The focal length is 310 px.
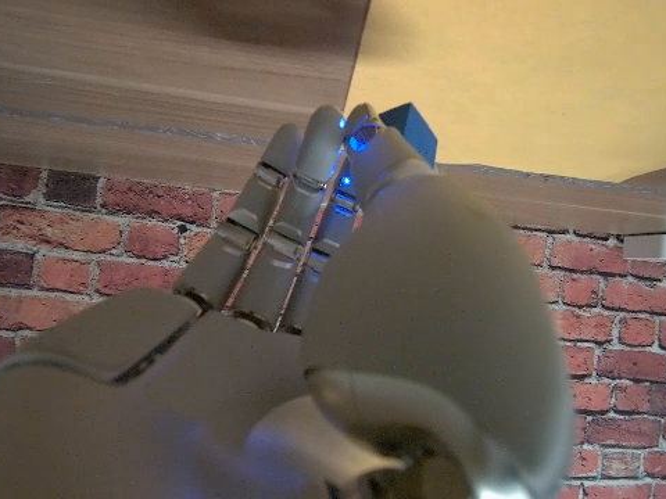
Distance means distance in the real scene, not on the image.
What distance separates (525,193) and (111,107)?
463 millimetres

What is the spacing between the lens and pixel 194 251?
1.764 ft

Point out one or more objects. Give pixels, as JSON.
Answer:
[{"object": "blue block", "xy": [408, 135]}]

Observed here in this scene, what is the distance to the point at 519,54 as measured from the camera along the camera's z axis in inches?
6.36

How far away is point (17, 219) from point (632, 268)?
3.857 ft

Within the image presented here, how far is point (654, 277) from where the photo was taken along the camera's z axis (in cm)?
68.4

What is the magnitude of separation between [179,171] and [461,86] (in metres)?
0.394

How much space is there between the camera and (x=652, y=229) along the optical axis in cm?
57.9

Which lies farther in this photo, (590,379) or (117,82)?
(590,379)

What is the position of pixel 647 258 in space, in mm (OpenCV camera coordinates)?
(601, 17, 612)

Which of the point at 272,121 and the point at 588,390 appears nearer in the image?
the point at 272,121

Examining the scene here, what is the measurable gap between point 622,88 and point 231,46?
0.722 ft

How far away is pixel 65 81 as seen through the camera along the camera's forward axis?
8.67 inches

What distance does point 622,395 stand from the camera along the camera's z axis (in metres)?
0.677

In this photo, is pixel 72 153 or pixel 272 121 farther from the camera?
pixel 72 153

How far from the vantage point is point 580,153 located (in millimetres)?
272

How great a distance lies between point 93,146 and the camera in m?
0.363

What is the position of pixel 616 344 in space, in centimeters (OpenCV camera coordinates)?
(60.5, 18.9, 67.4)
